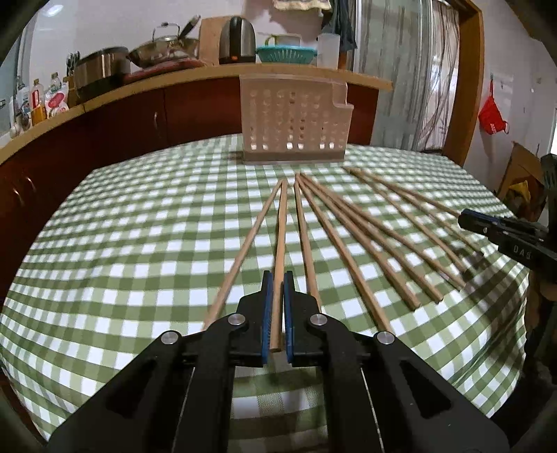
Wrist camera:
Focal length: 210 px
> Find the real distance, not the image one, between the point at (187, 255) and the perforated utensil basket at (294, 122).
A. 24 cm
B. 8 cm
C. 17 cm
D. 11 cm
A
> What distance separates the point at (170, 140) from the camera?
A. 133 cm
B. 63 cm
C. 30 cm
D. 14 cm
B
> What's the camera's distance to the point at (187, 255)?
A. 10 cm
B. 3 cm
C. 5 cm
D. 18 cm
D
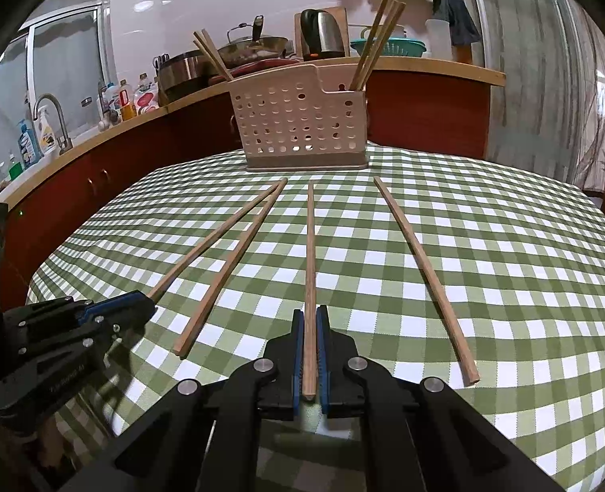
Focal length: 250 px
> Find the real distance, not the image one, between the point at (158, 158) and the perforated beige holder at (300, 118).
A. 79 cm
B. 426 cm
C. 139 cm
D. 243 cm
A
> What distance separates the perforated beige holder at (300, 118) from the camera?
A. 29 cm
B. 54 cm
A
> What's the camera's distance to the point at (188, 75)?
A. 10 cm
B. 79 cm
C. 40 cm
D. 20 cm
B
